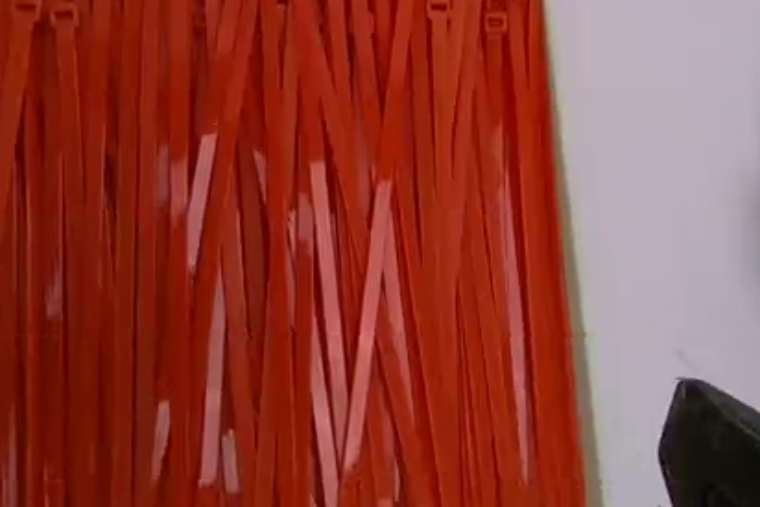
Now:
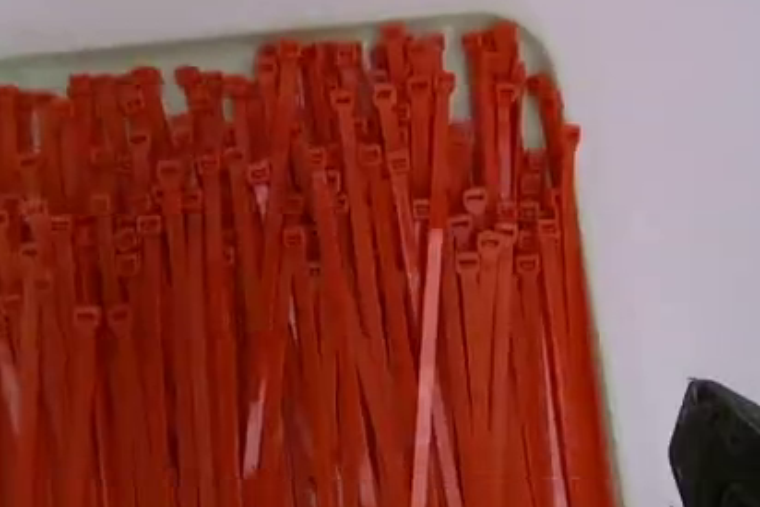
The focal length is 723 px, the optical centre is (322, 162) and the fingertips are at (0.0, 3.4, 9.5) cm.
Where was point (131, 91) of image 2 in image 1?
out of view
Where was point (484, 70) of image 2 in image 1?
out of view
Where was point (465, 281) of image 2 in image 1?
[436, 25]
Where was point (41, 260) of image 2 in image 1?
out of view
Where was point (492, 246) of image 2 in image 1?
out of view
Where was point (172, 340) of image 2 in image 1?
[120, 53]
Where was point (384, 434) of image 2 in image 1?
[345, 175]
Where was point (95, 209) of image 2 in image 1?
out of view
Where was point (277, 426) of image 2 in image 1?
[231, 160]
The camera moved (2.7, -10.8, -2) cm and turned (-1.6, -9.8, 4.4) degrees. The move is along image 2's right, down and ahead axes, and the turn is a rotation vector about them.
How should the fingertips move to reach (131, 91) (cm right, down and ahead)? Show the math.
Same point in image 1: out of view, so can't triangulate
Depth by eye ≈ 29.3 cm
Right of the camera = (x - centre x) × depth / focal length = (131 - 322) × 29.3 / 723 = -7.7 cm
Down from the camera = (y - centre y) × depth / focal length = (91 - 162) × 29.3 / 723 = -2.9 cm
From the fingertips = (right, down, depth) - fingertips = (-7.7, -2.9, 29.3) - (0.0, 3.4, 9.5) = (-7.7, -6.3, 19.8) cm
Is that point where the fingertips would close? no
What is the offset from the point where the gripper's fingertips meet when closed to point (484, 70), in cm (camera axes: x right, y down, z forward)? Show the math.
Same point in image 1: out of view, so can't triangulate
Depth by eye ≈ 29.6 cm
Right of the camera = (x - centre x) × depth / focal length = (484 - 322) × 29.6 / 723 = 6.6 cm
Down from the camera = (y - centre y) × depth / focal length = (70 - 162) × 29.6 / 723 = -3.8 cm
From the fingertips = (right, down, depth) - fingertips = (6.6, -3.8, 29.6) - (0.0, 3.4, 9.5) = (6.6, -7.2, 20.1) cm
Is that point where the fingertips would close? no
